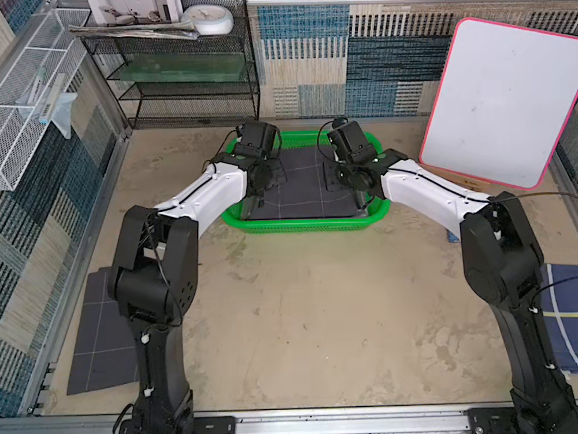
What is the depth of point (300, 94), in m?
1.203
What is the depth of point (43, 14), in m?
0.898
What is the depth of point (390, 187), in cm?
71.5
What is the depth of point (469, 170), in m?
1.029
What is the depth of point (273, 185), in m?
0.908
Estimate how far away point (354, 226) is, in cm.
97.1
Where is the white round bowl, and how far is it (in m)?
(208, 19), 0.910 m
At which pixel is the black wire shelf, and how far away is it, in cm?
(208, 81), 94.8 cm
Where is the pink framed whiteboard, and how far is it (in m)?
(508, 91), 0.940 m
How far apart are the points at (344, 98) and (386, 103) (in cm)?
12.5
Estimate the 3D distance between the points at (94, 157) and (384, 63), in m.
0.785
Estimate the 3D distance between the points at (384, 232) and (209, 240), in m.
0.400
